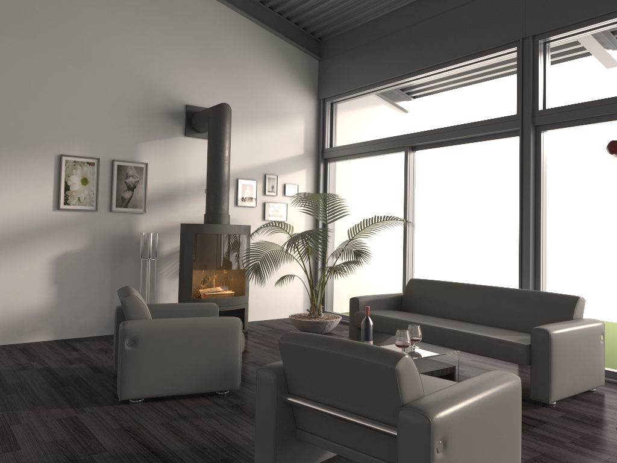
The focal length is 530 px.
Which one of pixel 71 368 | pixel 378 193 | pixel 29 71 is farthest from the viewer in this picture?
pixel 378 193

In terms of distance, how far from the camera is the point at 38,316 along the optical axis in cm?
544

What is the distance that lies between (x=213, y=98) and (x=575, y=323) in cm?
473

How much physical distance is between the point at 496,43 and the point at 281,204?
132 inches

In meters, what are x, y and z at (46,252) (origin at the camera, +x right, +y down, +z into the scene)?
(-2.70, 0.43, 5.49)

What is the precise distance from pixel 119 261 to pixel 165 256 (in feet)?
1.74

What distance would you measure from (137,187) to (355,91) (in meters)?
3.06

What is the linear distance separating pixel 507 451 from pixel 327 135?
5.68m

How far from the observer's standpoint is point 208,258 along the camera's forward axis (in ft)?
19.1

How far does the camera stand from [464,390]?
216 cm

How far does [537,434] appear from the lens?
317 centimetres

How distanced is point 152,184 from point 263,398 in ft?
13.8

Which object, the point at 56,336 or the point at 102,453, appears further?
the point at 56,336

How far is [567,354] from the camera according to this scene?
3.79 m

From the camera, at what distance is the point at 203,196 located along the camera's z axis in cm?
656

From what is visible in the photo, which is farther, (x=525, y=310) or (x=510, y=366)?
(x=510, y=366)

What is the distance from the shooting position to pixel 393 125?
8.59 meters

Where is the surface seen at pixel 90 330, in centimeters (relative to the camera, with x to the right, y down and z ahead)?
(-234, 129, 573)

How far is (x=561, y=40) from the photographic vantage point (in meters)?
4.99

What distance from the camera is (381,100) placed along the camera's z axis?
843 centimetres

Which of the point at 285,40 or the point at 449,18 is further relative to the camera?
the point at 285,40

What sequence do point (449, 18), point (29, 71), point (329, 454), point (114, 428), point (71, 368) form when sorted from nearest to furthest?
point (329, 454) → point (114, 428) → point (71, 368) → point (29, 71) → point (449, 18)

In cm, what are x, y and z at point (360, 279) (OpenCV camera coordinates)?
(78, 104, 808)
